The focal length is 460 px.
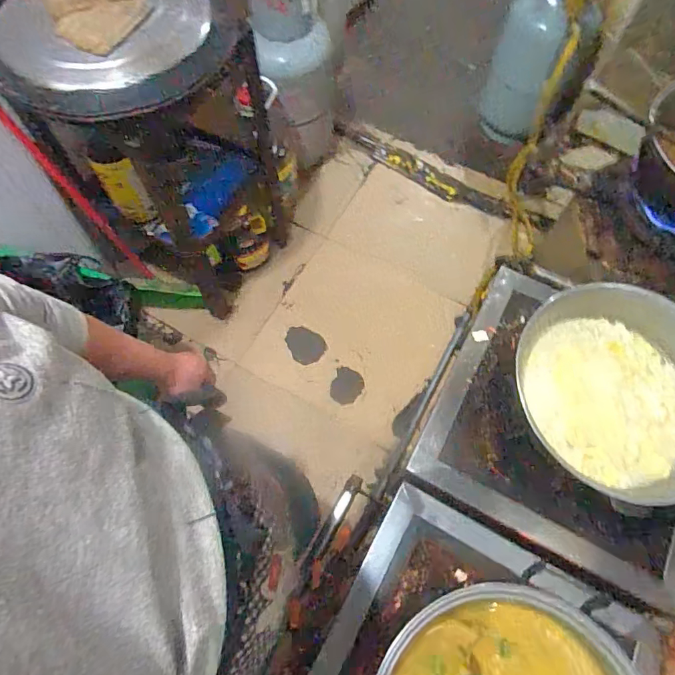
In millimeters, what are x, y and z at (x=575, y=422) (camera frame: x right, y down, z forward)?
(516, 185, 1009)

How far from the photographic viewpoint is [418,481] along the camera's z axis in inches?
41.78

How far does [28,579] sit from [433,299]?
1.684 metres

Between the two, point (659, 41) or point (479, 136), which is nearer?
point (659, 41)

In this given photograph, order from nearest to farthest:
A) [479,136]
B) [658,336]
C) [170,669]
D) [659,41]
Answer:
[170,669], [658,336], [659,41], [479,136]

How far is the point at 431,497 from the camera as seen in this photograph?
1066 mm

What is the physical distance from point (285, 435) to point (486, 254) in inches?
43.60

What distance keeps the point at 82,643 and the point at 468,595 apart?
722 millimetres

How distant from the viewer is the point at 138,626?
0.845 feet

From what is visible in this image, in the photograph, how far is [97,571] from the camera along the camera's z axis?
9.81 inches

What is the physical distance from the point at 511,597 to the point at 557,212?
1.536 meters

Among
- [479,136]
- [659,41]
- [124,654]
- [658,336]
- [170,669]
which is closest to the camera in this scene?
[124,654]

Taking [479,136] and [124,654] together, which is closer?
[124,654]

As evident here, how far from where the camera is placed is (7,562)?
212mm

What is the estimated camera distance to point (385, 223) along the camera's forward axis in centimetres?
199.8

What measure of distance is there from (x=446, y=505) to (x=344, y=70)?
160.3 centimetres

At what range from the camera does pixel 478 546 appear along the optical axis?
102.6 cm

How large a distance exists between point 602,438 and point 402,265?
1.047 metres

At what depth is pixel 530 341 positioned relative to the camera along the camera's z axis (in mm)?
1037

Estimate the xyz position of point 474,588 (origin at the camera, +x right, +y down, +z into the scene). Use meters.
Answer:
(0.235, 0.430, 0.797)

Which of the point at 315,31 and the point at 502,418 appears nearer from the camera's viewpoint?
the point at 502,418

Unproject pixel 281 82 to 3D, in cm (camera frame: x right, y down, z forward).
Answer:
(-20.1, -90.7, 165.3)

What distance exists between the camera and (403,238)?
1.970 m
